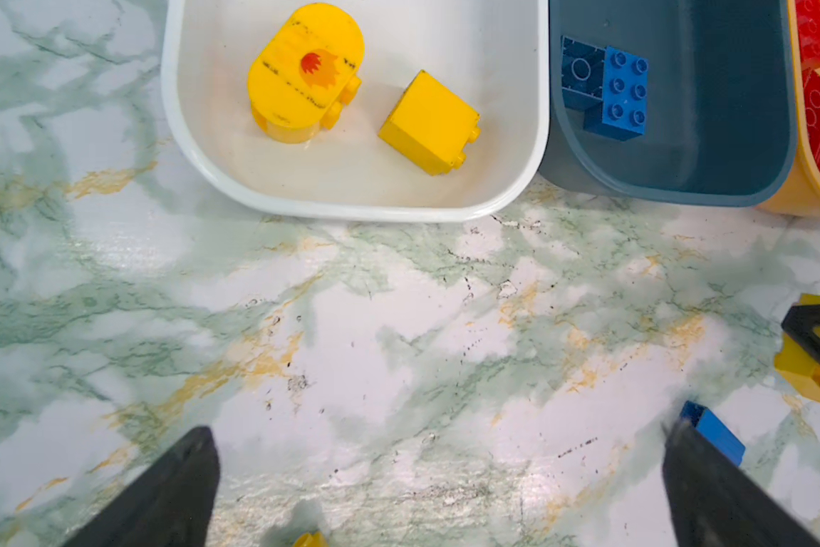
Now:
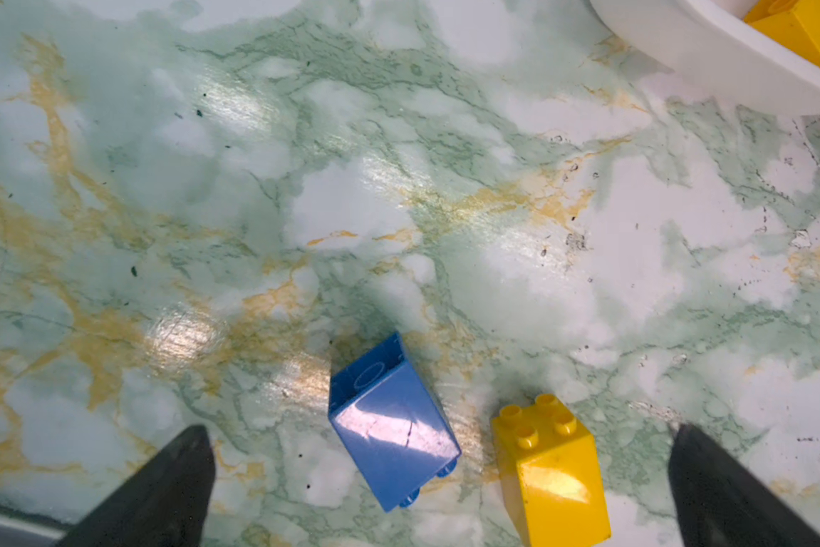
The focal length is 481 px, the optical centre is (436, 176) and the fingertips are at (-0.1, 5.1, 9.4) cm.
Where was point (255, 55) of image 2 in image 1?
out of view
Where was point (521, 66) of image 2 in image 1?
[197, 255]
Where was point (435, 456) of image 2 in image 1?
out of view
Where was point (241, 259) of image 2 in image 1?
out of view
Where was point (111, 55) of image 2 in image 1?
out of view
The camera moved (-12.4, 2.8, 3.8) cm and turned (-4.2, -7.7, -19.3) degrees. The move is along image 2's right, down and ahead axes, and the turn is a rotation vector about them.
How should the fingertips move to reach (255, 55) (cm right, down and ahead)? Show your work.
Same point in image 1: out of view, so can't triangulate
Depth ~ 18.6 cm
Right of the camera ~ -7.1 cm
Down from the camera ~ -4.4 cm
From the fingertips = (right, down, depth) - fingertips = (-7.1, -4.4, 18.6) - (-0.1, 5.1, 9.4) = (-7.0, -9.5, 9.2) cm
Would the fingertips close on that exact spot? no
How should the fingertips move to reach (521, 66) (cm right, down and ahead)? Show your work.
Same point in image 1: (197, 255)
Lens distortion: small
With the camera's turn undone = (197, 255) rotated by (4.2, 7.7, 19.3) degrees = (267, 149)
Parallax in x = 267 - 521 = -254 px
Pixels from centre = 267 - 436 = -169 px
Depth = (focal length * move right - pixels from centre * move ahead) / parallax = (481 * (-12.4) - (-169) * 3.8) / (-254) = (-5964.4 - (-642.2)) / (-254) = -5322.2 / (-254) = 21.0 cm
Right of the camera ~ 3.7 cm
Down from the camera ~ -4.5 cm
From the fingertips = (right, down, depth) - fingertips = (3.7, -4.5, 21.0) - (-0.1, 5.1, 9.4) = (3.8, -9.6, 11.6) cm
Would the fingertips close on that exact spot? no
